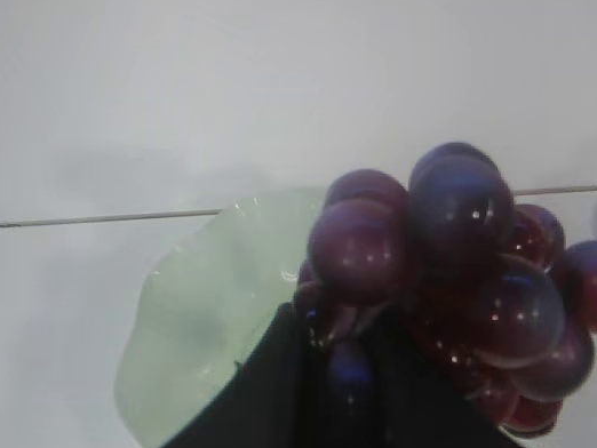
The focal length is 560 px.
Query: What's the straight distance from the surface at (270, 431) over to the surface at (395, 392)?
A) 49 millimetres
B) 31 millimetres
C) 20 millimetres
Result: C
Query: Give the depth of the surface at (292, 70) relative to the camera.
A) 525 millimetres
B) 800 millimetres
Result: A
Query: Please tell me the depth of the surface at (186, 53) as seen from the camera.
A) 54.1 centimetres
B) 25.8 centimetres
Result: A
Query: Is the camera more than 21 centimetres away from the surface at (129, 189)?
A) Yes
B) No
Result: A
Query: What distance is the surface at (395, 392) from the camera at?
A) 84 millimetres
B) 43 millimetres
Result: A
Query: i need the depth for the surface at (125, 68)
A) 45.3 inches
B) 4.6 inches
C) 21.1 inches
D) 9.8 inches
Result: C
